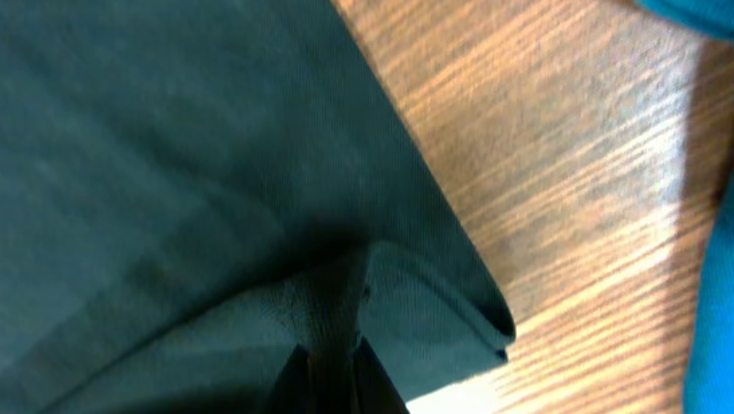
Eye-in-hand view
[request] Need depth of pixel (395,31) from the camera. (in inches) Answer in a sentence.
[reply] In this image, the depth of pixel (395,31) is roughly 5.1 in.
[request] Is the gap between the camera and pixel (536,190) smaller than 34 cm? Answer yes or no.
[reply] Yes
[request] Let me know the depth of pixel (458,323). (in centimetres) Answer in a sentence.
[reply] Pixel (458,323) lies at roughly 16.0 cm from the camera.
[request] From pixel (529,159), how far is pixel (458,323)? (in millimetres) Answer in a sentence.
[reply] The real-world distance between pixel (529,159) and pixel (458,323) is approximately 63 mm.
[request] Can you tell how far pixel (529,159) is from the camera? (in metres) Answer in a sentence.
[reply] The camera is separated from pixel (529,159) by 0.140 m.
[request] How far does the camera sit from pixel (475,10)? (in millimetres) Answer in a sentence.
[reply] From the viewpoint of this photo, pixel (475,10) is 126 mm away.
